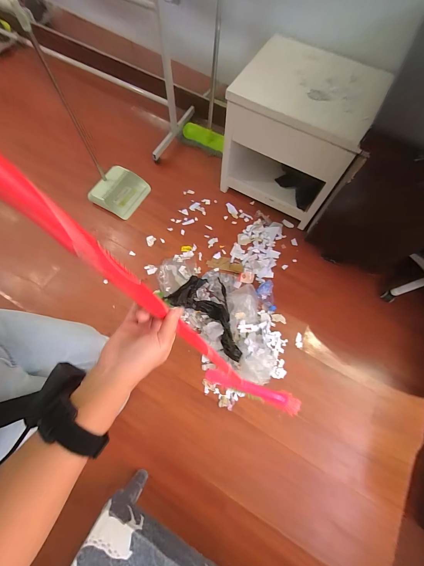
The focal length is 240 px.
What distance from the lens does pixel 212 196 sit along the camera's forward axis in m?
1.401

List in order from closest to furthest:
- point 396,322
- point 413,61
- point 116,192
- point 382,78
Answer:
point 413,61
point 382,78
point 396,322
point 116,192

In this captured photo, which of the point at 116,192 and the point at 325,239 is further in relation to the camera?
the point at 116,192

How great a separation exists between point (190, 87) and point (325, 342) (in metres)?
1.651

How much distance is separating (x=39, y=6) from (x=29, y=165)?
1.222 metres

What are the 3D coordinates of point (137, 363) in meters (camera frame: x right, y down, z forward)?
(-0.082, 0.088, 0.265)

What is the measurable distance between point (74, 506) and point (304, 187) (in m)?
1.630

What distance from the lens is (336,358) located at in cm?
113.1

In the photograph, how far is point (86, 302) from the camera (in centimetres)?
121.7

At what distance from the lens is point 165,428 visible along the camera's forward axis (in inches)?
39.39

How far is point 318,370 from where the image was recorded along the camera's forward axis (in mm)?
1086

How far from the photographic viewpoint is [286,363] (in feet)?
3.635

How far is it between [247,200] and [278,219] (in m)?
0.208

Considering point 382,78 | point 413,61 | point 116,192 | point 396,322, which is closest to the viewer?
point 413,61

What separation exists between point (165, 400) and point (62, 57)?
2.120m

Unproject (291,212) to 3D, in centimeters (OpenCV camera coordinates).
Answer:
(42.7, -38.0, 128.7)

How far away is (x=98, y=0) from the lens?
4.010 ft

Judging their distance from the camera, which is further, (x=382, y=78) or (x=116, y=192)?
(x=116, y=192)

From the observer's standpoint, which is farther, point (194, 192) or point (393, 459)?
point (194, 192)

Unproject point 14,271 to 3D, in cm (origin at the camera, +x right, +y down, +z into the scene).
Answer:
(-101.2, -6.0, 123.1)

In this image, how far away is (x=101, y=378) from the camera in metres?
0.257

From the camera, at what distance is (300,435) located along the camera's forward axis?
3.268ft

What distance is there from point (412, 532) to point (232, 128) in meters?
1.761
